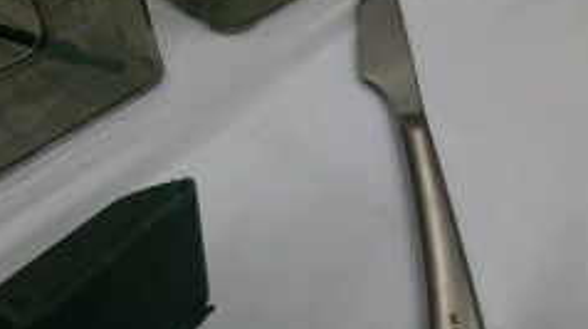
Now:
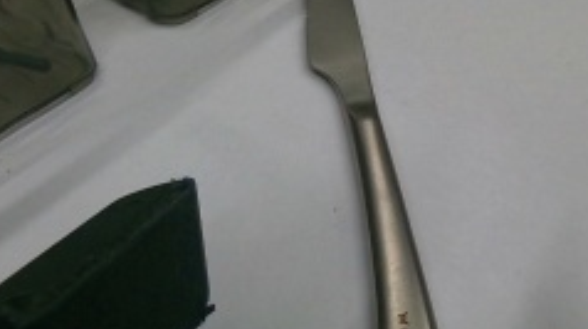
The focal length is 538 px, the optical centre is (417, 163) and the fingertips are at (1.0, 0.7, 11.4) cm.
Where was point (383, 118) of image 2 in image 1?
[432, 129]
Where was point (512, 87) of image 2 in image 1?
[555, 104]
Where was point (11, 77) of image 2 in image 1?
[88, 78]
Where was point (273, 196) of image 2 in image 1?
[327, 199]
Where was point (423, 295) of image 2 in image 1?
[472, 297]
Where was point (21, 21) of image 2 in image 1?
[101, 26]
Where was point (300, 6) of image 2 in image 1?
[352, 19]
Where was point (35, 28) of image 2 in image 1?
[112, 33]
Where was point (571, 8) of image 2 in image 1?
out of view
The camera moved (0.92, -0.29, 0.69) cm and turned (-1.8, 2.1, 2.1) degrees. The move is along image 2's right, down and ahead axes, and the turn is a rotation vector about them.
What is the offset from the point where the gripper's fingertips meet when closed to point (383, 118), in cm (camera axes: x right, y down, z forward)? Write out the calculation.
In image 1: (432, 129)
Lens distortion: small
With the camera's turn undone = (432, 129) rotated by (1.8, -2.1, -2.1) degrees = (411, 112)
Disparity in x = 411 - 383 = 28 px
Pixels from centre = 411 - 417 = -6 px
Depth = (focal length * move right - pixels from centre * move ahead) / disparity = (538 * 0.92 - (-6) * 0.69) / 28 = (494.96 - (-4.14)) / 28 = 499.1 / 28 = 17.8 cm
Right of the camera = (x - centre x) * depth / focal length = (383 - 417) * 17.8 / 538 = -1.1 cm
Down from the camera = (y - centre y) * depth / focal length = (118 - 163) * 17.8 / 538 = -1.5 cm
Offset = (right, down, depth) - fingertips = (-1.1, -1.5, 17.8) - (1.0, 0.7, 11.4) = (-2.1, -2.2, 6.4) cm
Between the fingers? no
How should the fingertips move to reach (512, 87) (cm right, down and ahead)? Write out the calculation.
In image 1: (555, 104)
Lens distortion: small
With the camera's turn undone = (555, 104) rotated by (1.8, -2.1, -2.1) degrees = (532, 83)
Disparity in x = 532 - 512 = 20 px
Pixels from centre = 532 - 417 = 115 px
Depth = (focal length * move right - pixels from centre * move ahead) / disparity = (538 * 0.92 - 115 * 0.69) / 20 = (494.96 - 79.35) / 20 = 415.61 / 20 = 20.8 cm
Right of the camera = (x - centre x) * depth / focal length = (512 - 417) * 20.8 / 538 = 3.7 cm
Down from the camera = (y - centre y) * depth / focal length = (87 - 163) * 20.8 / 538 = -2.9 cm
Offset = (right, down, depth) - fingertips = (3.7, -2.9, 20.8) - (1.0, 0.7, 11.4) = (2.7, -3.6, 9.4) cm
Between the fingers? no
